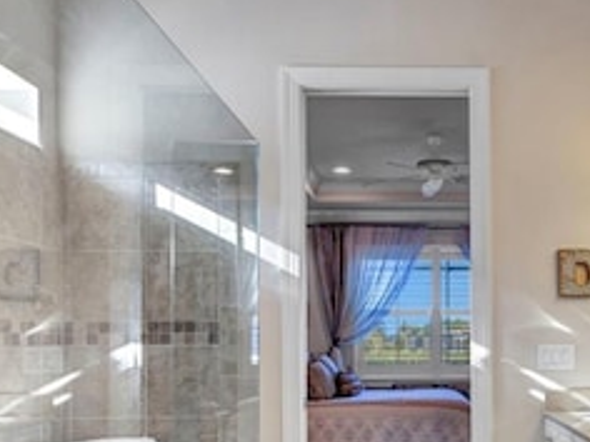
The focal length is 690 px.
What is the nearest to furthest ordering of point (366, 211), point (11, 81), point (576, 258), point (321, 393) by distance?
point (11, 81) → point (576, 258) → point (321, 393) → point (366, 211)

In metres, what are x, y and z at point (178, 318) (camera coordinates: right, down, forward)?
(-0.37, 0.34, 2.45)

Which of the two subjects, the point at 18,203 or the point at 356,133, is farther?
the point at 356,133

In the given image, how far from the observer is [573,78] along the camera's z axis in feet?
9.95

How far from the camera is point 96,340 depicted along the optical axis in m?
2.30

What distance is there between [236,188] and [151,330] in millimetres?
705

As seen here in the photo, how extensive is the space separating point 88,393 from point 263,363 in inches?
36.0

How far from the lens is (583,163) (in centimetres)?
297

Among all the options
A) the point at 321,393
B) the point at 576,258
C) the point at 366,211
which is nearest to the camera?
the point at 576,258

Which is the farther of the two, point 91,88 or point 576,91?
point 576,91

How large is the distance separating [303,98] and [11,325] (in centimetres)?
167

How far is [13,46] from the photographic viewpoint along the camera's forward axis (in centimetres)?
230

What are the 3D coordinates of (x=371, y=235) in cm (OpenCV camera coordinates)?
(82, 17, 714)

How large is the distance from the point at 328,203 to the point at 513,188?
4110 mm

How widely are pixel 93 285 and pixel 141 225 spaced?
24cm

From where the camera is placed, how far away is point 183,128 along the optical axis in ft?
8.53

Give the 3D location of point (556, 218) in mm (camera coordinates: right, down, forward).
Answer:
(1178, -15, 2952)

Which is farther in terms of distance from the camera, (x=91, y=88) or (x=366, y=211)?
(x=366, y=211)

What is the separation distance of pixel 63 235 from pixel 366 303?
5.00 m

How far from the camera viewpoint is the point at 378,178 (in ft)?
21.4

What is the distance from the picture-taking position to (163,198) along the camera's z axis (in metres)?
2.47

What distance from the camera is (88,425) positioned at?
2.27 m

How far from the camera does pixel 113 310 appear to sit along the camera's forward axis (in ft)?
7.64
